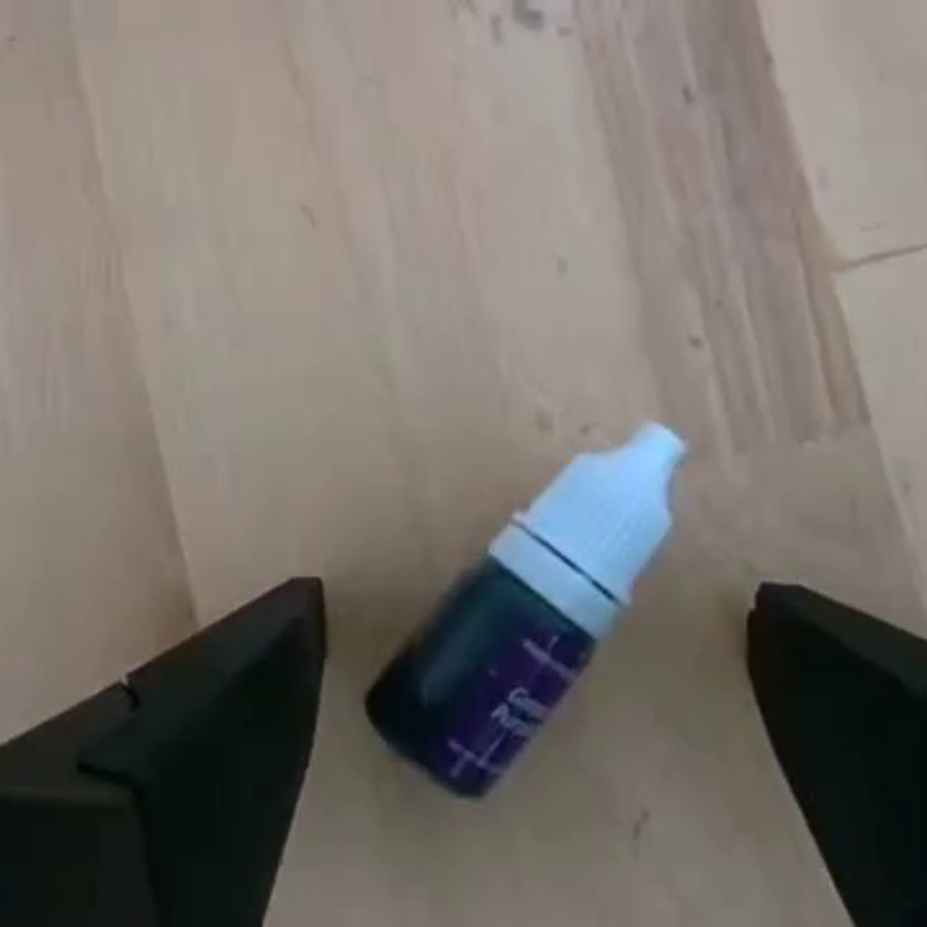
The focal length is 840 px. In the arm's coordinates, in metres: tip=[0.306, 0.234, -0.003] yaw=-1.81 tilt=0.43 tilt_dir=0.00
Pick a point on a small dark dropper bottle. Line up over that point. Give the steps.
Small dark dropper bottle: pixel (526, 647)
Where the gripper would land: (530, 609)
Gap right in the picture ≈ -0.001 m
Gap up in the picture ≈ -0.003 m
Picture right, in the arm's axes = (cos(yaw), sin(yaw)) = (cos(-1.81), sin(-1.81)) = (-0.237, -0.972)
Picture up, in the arm's axes = (-sin(yaw), cos(yaw)) = (0.972, -0.237)
Move = gap right × picture right + gap up × picture up = -0.001 × (-0.237, -0.972) + (-0.003) × (0.972, -0.237) = (-0.003, 0.002) m
New position = tip + move = (0.306, 0.234) + (-0.003, 0.002) = (0.303, 0.236) m
Distance to move = √((-0.003)² + 0.002²) = 0.004 m
Already lined up (within 0.02 m)? 0.004 < 0.02, so yes
